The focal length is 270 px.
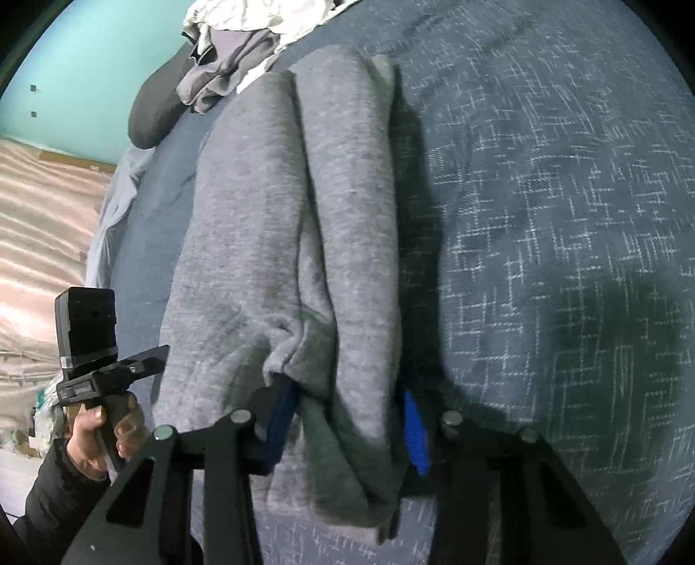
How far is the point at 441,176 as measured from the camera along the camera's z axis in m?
0.132

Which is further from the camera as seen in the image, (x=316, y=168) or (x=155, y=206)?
(x=155, y=206)

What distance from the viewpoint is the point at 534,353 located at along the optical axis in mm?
91

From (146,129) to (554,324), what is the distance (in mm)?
1395

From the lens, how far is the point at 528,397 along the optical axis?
87 mm

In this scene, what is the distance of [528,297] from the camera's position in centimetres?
9.7

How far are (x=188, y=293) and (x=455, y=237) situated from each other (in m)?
0.184

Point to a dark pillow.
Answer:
(152, 113)

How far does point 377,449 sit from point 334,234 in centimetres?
9.8

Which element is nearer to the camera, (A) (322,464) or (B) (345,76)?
(A) (322,464)

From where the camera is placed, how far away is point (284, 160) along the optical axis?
150 millimetres

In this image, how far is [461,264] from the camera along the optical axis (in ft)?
0.395

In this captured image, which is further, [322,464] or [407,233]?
[407,233]

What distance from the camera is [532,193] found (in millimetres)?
101

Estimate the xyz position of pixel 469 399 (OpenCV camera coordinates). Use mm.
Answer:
(54, 44, 104)

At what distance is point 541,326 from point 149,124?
1.360 meters

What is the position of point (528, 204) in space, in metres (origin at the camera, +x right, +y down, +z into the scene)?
(0.088, -0.046, 0.103)

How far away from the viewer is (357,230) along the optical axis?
0.381ft

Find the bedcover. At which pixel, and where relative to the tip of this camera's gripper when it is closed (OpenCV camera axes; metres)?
(543,217), offset (0.092, -0.075, -0.032)
